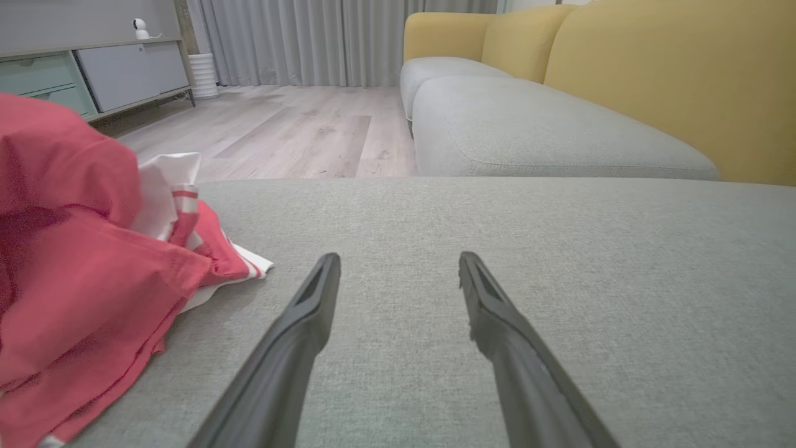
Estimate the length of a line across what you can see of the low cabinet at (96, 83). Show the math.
True size ≈ 38.3 cm
Endpoints: (93, 45), (99, 118)
Size in pixels = √((99 - 93)² + (118 - 45)²) = 73 px
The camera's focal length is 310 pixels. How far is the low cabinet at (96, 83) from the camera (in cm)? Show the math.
Distance = focal length · true size / size in pixels = 310 · 38.3 / 73 = 162.6 cm
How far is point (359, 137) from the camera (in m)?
1.782
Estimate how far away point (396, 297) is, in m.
0.205
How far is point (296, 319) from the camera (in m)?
0.076
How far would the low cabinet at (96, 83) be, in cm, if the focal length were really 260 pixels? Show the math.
Distance = focal length · true size / size in pixels = 260 · 38.3 / 73 = 136.4 cm
